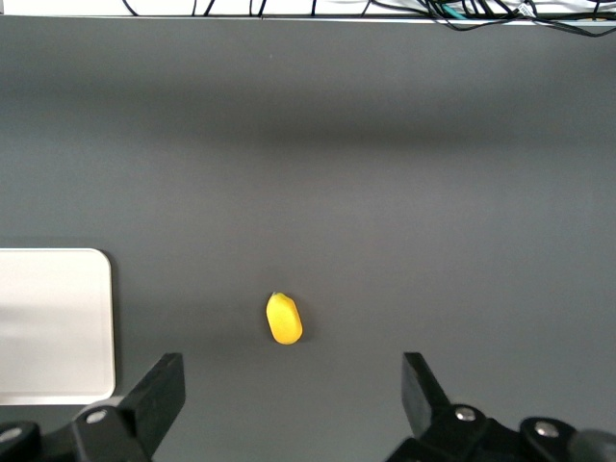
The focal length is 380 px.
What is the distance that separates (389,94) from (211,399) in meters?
0.56

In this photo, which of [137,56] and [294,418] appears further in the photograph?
[294,418]

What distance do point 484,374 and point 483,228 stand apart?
0.781 feet

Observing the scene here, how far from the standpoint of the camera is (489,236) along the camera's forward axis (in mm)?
603

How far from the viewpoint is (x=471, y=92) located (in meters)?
0.59

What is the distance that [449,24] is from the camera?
583 millimetres

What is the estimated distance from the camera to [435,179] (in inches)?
23.49

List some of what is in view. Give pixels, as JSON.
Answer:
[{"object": "tray", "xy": [53, 328]}]

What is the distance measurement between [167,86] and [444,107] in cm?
42.5

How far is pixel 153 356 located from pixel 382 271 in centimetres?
41.8

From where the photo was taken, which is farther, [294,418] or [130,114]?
[294,418]

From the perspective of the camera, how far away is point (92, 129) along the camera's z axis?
59.3 cm

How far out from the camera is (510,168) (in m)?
0.60

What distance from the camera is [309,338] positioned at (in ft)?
2.02

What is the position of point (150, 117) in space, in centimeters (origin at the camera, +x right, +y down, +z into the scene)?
(-25.1, -17.0, 59.1)

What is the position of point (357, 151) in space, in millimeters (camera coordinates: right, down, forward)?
(68, -119, 594)

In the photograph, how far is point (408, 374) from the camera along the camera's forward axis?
13.2 cm
